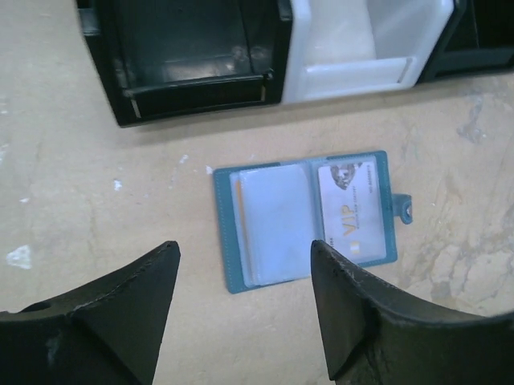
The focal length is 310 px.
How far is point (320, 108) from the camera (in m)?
0.279
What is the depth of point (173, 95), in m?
0.210
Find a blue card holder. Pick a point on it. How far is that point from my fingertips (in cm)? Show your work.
Where the fingertips would meet: pixel (243, 247), depth ≈ 14.8 cm
Blue card holder: pixel (249, 261), depth ≈ 26.2 cm
Ahead = object depth − fingertip depth = 26.2 − 14.8 = 11.4 cm
Right of the fingertips ≈ -0.2 cm
Down from the fingertips ≈ 3.0 cm
Total distance = √(ahead² + right² + down²) = √(11.4² + (-0.2)² + 3.0²) = 11.8 cm
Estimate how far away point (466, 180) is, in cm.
31.9
